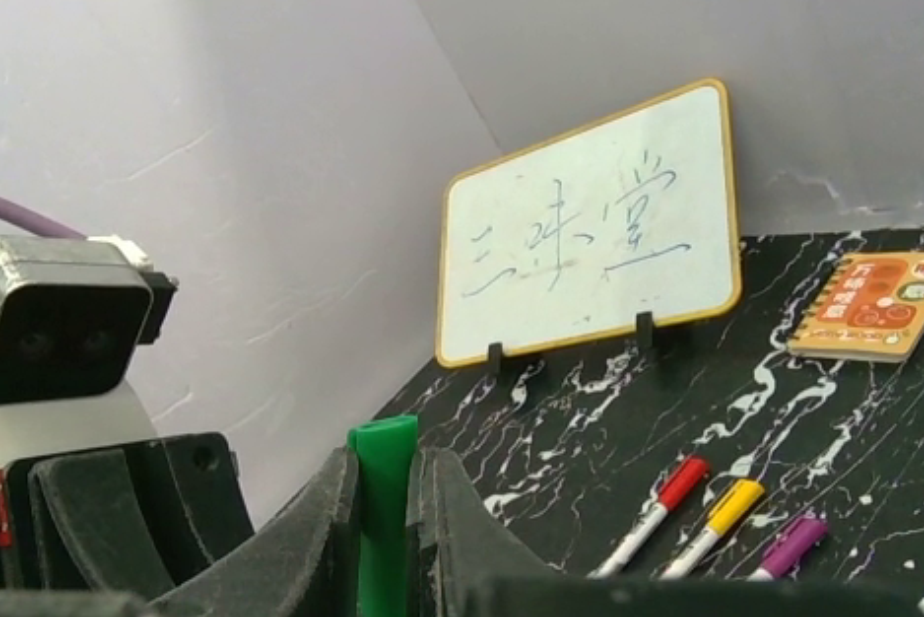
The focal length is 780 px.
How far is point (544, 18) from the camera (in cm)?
73.1
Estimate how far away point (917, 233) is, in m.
0.570
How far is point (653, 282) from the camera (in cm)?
62.8
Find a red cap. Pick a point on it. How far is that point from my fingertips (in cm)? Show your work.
Where the fingertips would meet: pixel (392, 463), depth ≈ 14.9 cm
Red cap: pixel (694, 468), depth ≈ 49.5 cm
Ahead = object depth - fingertip depth = 49.5 - 14.9 = 34.6 cm
Right of the fingertips ≈ 17.4 cm
Down from the fingertips ≈ 4.2 cm
Distance = sqrt(ahead^2 + right^2 + down^2) = sqrt(34.6^2 + 17.4^2 + 4.2^2) = 39.0 cm
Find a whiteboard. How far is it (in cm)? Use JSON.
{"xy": [594, 229], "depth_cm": 68.4}
